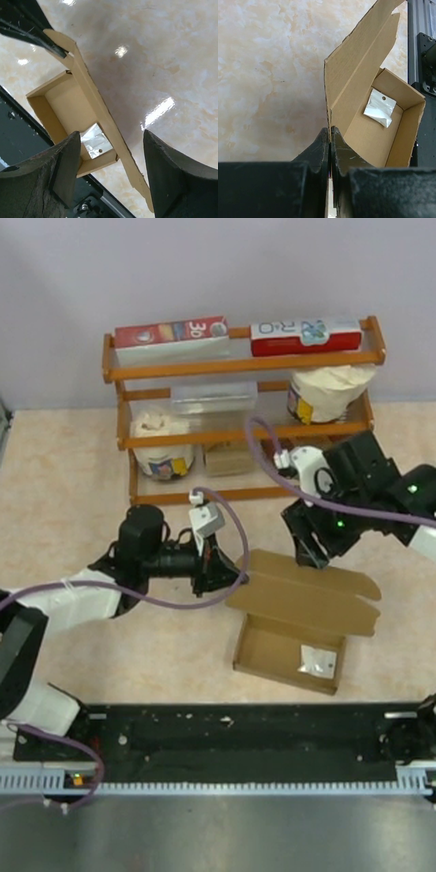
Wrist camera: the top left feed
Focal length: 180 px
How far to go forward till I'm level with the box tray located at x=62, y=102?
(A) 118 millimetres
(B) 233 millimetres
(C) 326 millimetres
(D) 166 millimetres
D
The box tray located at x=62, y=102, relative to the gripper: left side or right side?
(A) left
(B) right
A
